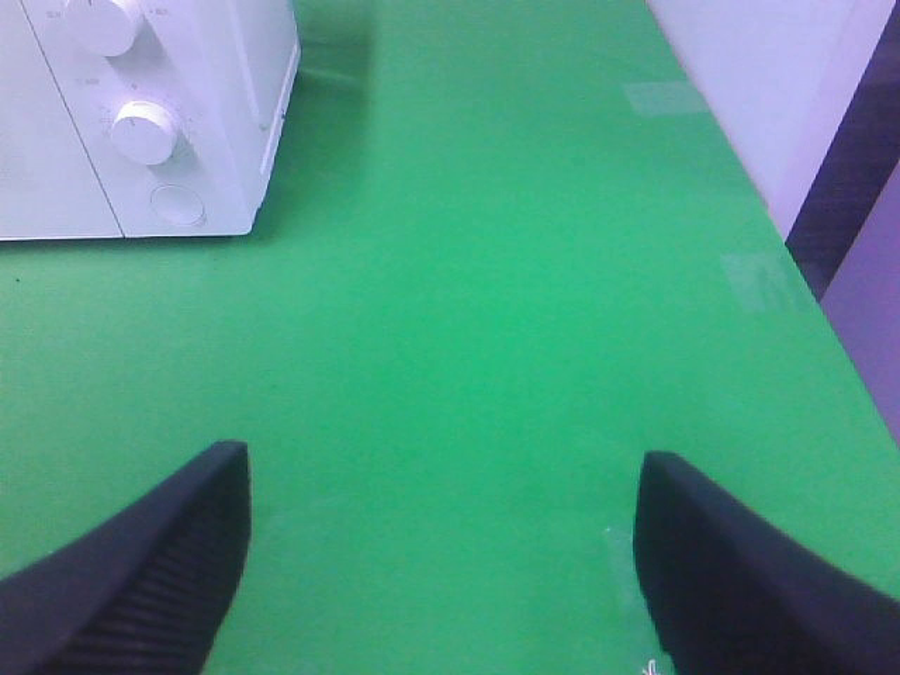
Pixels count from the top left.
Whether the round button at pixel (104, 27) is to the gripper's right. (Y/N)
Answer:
N
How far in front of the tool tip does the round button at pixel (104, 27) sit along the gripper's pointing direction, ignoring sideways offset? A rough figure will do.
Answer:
32 centimetres.
